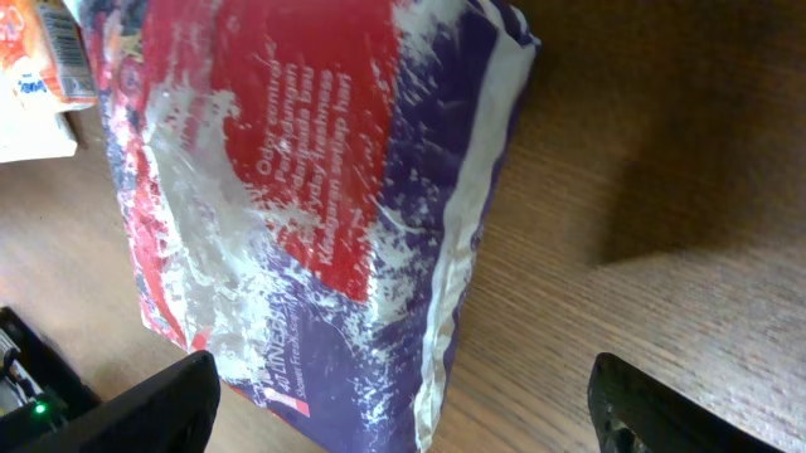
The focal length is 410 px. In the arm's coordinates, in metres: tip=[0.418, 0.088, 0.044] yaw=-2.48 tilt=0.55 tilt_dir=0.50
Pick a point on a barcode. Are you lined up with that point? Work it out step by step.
Barcode: at (66, 44)
Where the gripper would land: (418, 352)
Error right in the picture ≈ -0.233 m
Error up in the picture ≈ 0.084 m
Picture right, in the arm's axes = (cos(yaw), sin(yaw)) = (cos(-2.48), sin(-2.48)) = (-0.789, -0.614)
Picture up, in the arm's axes = (-sin(yaw), cos(yaw)) = (0.614, -0.789)
Move = error right · picture right + error up · picture up = -0.233 · (-0.789, -0.614) + 0.084 · (0.614, -0.789) = (0.235, 0.077) m
Goal = tip + move = (0.418, 0.088) + (0.235, 0.077) = (0.653, 0.165) m
Length of the move = √(0.235² + 0.077²) = 0.247 m
Lined up (within 0.02 m)? 0.247 ≥ 0.02, so no
